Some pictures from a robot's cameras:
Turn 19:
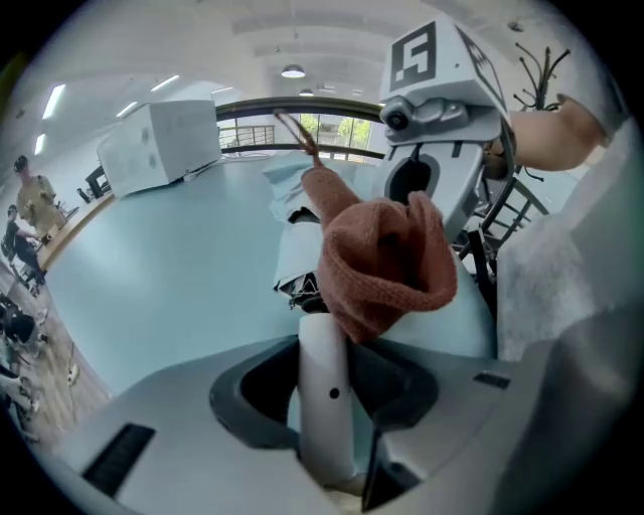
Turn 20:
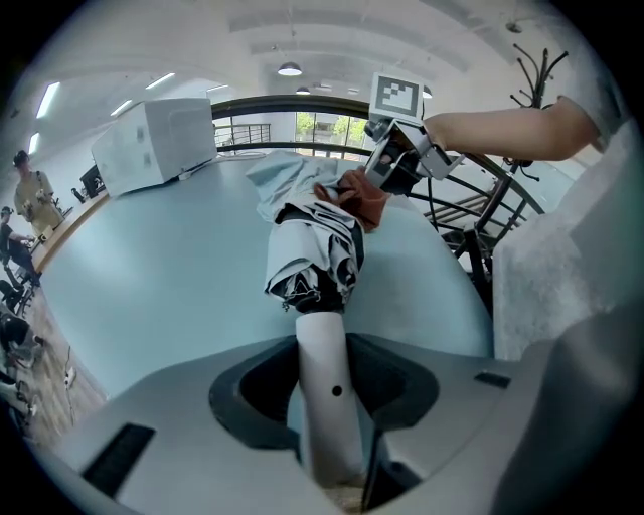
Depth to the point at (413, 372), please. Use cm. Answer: 4.7
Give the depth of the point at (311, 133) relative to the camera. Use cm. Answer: 407.6
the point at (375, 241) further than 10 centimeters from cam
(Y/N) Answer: Y
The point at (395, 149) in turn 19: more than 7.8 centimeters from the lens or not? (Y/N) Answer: Y
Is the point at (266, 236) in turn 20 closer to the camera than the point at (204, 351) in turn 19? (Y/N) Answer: N
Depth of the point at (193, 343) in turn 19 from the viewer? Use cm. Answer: 9.4
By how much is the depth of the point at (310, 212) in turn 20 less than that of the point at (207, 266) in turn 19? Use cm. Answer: 4.4
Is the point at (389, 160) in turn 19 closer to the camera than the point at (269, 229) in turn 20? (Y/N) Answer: Y
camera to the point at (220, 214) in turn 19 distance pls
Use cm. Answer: 22.4
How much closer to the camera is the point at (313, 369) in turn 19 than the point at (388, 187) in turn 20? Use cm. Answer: 14.1
